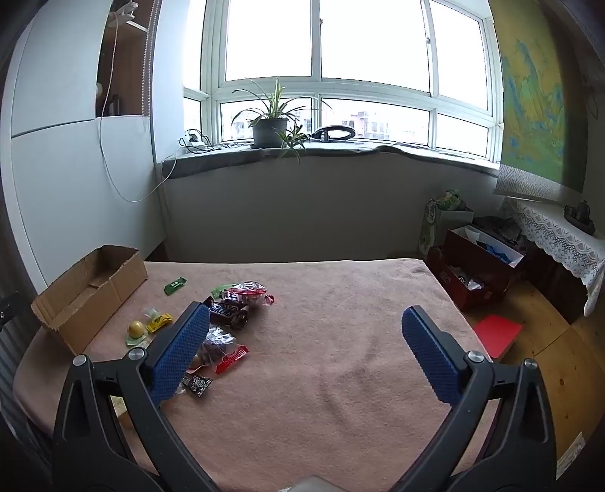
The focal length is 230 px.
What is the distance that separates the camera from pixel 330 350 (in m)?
0.275

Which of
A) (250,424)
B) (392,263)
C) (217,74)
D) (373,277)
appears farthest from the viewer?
(217,74)

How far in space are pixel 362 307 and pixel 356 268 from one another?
111 mm

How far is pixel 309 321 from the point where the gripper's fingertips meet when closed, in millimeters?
213

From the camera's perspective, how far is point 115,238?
0.549m

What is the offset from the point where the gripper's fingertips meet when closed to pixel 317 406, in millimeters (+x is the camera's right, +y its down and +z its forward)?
(13, 141, 72)

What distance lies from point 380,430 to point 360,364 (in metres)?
0.091

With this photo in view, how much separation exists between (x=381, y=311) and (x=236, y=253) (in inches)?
28.12

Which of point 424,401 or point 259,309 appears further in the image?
point 259,309

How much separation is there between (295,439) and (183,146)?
3.836 ft

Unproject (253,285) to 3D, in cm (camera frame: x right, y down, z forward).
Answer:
(-7.2, 6.5, 31.8)

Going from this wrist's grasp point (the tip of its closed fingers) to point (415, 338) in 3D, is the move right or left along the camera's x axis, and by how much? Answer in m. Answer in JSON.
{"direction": "right", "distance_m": 0.048}

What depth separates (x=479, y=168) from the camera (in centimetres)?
80.0

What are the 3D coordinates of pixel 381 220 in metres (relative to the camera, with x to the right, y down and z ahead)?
(0.309, -0.077, 0.898)

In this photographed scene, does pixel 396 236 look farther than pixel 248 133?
No

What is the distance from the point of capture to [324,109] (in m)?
1.380

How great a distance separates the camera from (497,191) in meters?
0.820

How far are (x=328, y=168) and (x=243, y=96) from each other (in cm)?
98.4

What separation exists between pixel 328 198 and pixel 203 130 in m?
1.062

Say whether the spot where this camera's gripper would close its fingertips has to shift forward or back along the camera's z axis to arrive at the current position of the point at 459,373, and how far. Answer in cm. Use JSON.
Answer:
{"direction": "back", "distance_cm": 7.3}

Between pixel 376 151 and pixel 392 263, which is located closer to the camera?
pixel 392 263

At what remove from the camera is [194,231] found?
87.9 centimetres

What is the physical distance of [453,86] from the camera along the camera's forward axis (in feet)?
4.119

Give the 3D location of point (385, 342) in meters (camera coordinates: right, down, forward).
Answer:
(0.109, 0.138, 0.279)

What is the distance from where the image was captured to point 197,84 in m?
1.150

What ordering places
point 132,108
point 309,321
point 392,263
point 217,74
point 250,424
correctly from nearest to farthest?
point 250,424 < point 309,321 < point 392,263 < point 132,108 < point 217,74

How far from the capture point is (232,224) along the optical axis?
87.1cm
